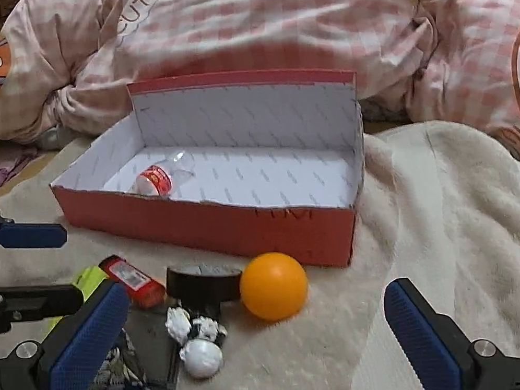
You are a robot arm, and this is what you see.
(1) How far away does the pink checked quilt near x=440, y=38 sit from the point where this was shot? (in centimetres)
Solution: 37.6 centimetres
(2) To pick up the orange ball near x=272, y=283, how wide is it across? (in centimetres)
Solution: 3.8 centimetres
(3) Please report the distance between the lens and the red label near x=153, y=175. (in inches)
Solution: 11.4 inches
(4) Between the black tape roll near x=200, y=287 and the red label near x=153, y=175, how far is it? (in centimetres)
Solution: 15.0 centimetres
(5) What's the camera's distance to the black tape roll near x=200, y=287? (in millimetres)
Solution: 174 millimetres
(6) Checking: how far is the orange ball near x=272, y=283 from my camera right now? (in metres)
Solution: 0.171 metres
